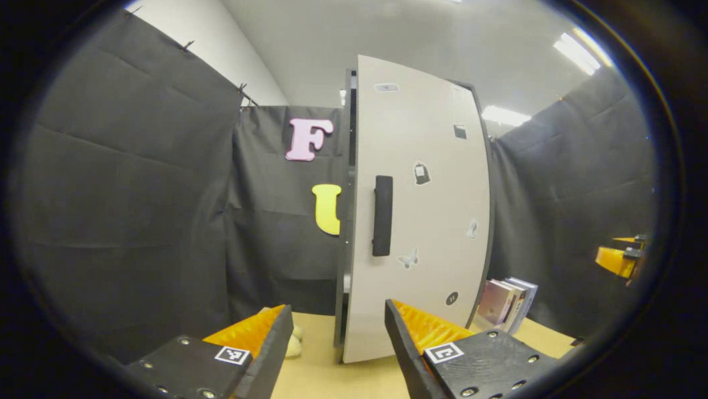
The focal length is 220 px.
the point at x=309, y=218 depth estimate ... 117 centimeters
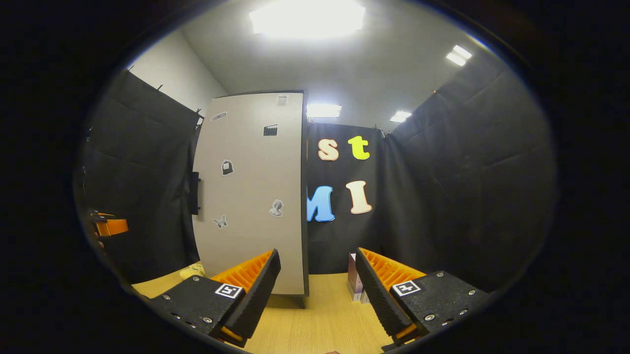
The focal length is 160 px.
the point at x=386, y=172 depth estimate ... 119 centimeters
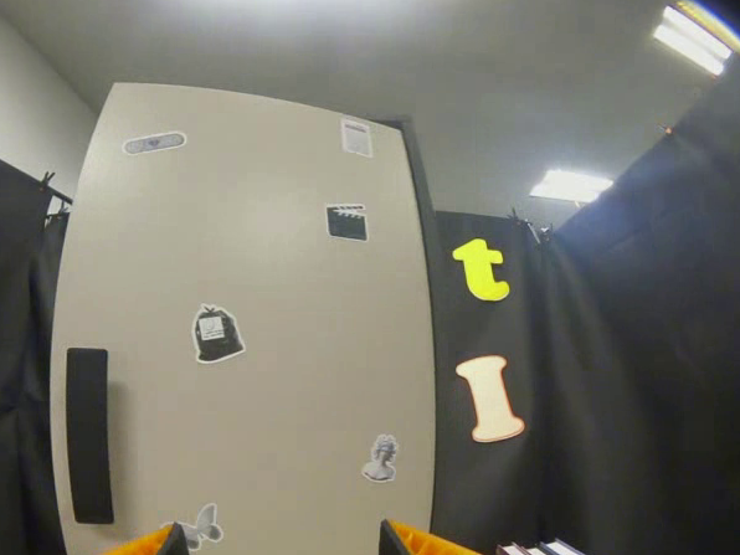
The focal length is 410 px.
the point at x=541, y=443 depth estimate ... 101 centimeters
